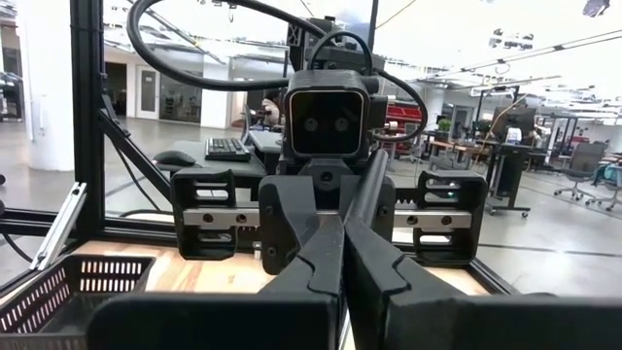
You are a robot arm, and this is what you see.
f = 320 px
fingertip plane to the basket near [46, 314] - 18.7 centimetres
lateral gap from the fingertips to the basket - left by 31.8 centimetres
wrist-cam vertical offset from the tool axis to the basket - down by 22.3 centimetres
